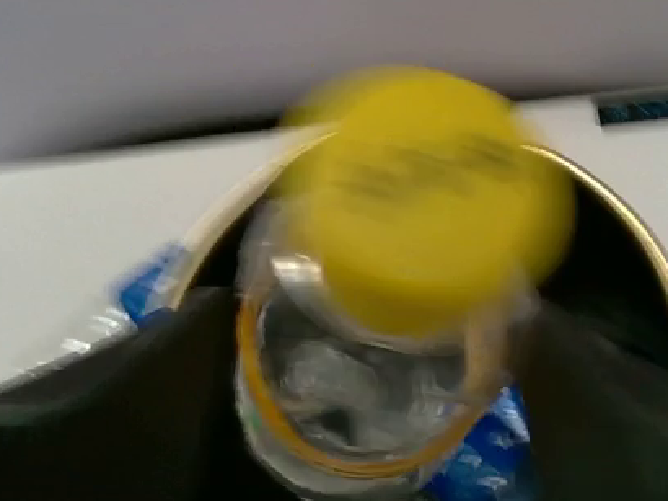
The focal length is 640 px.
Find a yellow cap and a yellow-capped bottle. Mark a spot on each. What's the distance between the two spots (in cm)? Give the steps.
Yellow cap: pixel (427, 203), depth ≈ 12.4 cm
Yellow-capped bottle: pixel (401, 247), depth ≈ 12.1 cm
Gap across the image ≈ 1.0 cm
Depth gap = 12.4 − 12.1 = 0.3 cm
Total distance = √(gap across the image² + depth gap²) = √(1.0² + 0.3²) = 1.0 cm
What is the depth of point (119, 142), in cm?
69.7
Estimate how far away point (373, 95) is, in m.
0.136
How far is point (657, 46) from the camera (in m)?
0.554
